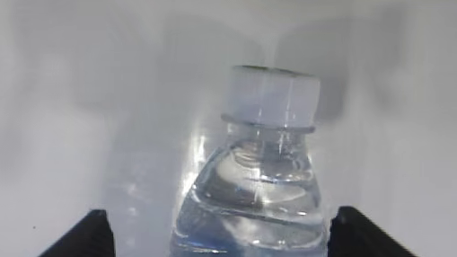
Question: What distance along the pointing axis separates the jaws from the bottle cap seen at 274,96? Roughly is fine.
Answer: 0.03 m.

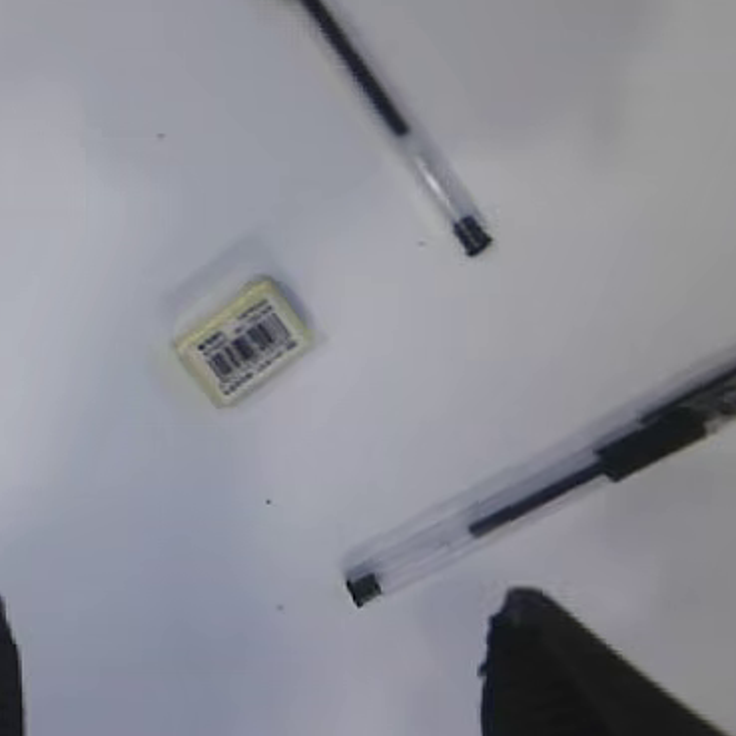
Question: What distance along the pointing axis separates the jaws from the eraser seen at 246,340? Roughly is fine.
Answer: 0.14 m.

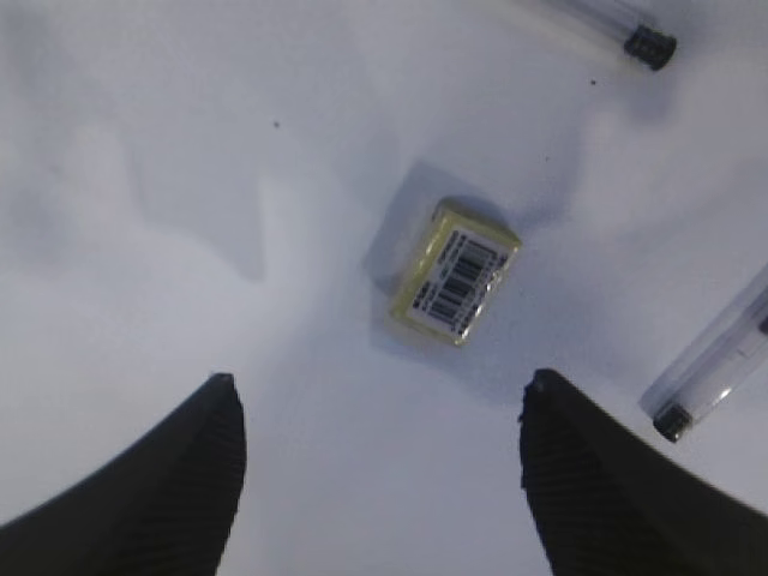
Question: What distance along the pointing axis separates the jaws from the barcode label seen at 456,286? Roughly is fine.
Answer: 0.03 m.

